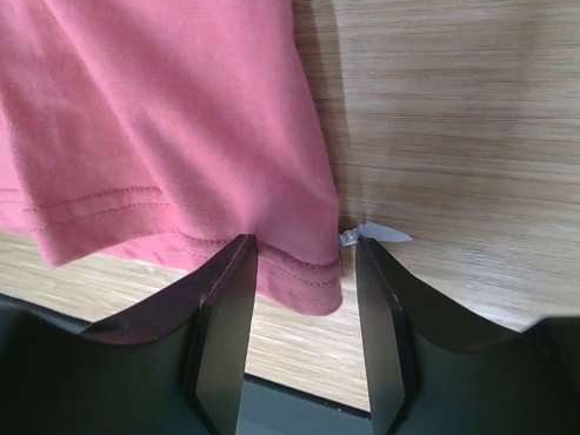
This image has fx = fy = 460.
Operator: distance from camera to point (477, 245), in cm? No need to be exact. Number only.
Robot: 13
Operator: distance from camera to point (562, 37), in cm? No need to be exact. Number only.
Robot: 9
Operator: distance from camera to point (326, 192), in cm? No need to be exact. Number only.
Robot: 14
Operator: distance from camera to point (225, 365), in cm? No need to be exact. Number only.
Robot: 10
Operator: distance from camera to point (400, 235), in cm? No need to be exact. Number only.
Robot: 14
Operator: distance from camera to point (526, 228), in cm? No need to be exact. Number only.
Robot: 12
